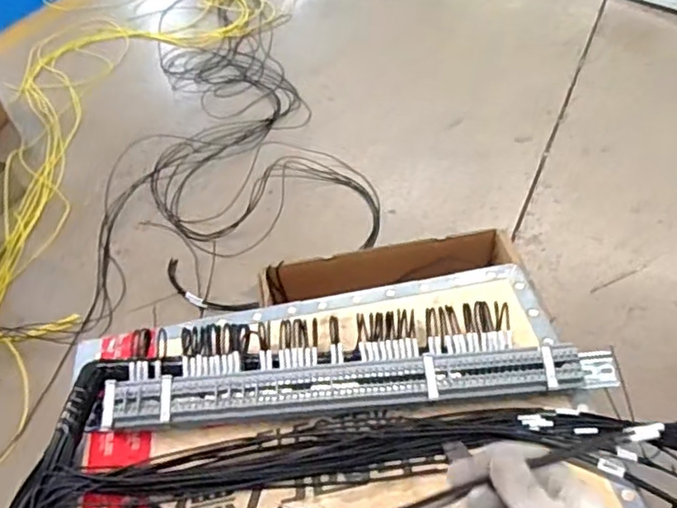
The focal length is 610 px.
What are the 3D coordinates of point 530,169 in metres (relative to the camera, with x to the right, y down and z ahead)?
(0.474, -0.209, 1.506)

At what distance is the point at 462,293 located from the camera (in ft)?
2.304

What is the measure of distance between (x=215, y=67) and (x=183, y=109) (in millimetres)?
264

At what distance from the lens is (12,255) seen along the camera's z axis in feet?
4.611

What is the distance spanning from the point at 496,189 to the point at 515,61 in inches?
26.57

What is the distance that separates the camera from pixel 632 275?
1.244 meters

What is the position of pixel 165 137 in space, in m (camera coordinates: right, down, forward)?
(-0.484, -0.326, 1.706)

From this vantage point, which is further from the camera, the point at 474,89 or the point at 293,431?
the point at 474,89

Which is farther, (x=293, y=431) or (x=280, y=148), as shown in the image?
(x=280, y=148)

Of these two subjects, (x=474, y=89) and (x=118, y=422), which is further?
(x=474, y=89)

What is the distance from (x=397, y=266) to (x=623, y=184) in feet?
2.559

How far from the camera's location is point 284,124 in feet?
5.659

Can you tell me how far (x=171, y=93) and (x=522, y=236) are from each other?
115.0 cm

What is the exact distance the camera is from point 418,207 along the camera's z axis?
144.2cm

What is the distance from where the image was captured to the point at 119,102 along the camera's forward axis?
186.9 cm

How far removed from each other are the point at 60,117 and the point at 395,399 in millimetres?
1628

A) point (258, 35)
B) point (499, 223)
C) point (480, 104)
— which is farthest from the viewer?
point (258, 35)

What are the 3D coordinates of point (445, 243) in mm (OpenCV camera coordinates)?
(176, -17, 1000)

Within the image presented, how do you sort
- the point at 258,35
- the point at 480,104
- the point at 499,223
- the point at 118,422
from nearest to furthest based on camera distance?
the point at 118,422 → the point at 499,223 → the point at 480,104 → the point at 258,35

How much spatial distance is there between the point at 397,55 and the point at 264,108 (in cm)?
51.5

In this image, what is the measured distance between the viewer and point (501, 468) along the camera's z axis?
0.402 meters

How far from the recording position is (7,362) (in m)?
1.169

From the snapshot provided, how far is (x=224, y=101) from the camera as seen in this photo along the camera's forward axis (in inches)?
72.06
